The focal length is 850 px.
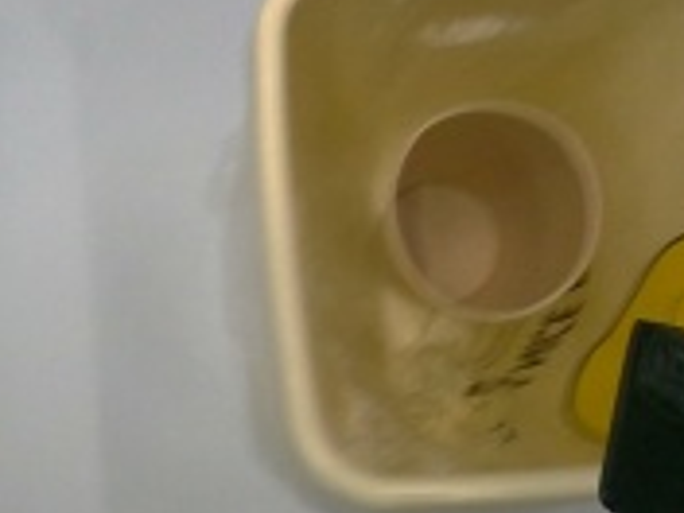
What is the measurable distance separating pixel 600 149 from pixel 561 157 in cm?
5.0

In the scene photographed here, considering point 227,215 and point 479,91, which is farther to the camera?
point 227,215

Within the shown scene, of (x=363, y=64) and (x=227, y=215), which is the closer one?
(x=363, y=64)

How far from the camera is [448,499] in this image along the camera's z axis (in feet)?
0.726

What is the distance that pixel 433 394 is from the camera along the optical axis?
328 mm

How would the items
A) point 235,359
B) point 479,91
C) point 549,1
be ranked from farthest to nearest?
1. point 235,359
2. point 479,91
3. point 549,1

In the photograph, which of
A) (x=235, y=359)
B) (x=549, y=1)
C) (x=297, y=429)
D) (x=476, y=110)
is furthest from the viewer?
(x=235, y=359)

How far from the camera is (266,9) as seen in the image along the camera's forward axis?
24.1cm

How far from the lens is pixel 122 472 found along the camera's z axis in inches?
13.53

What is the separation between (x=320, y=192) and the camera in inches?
13.23

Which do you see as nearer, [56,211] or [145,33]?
[56,211]

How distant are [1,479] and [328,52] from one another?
21.6 centimetres

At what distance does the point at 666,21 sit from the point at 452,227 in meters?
0.119

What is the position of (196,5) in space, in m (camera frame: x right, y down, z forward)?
(-0.068, -0.115, 0.392)

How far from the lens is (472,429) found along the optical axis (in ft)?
0.969

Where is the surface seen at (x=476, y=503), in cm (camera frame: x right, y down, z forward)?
(3.4, 6.4, 22.3)

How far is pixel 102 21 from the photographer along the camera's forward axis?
1.253ft

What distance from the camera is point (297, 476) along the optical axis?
0.359 metres

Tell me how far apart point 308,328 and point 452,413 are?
0.104 meters

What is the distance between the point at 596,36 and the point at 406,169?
8.4 centimetres

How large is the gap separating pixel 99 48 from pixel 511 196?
0.192m

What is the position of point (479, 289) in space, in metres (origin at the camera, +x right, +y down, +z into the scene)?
(0.057, 0.015, 0.380)

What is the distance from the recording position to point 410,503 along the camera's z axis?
0.719 ft
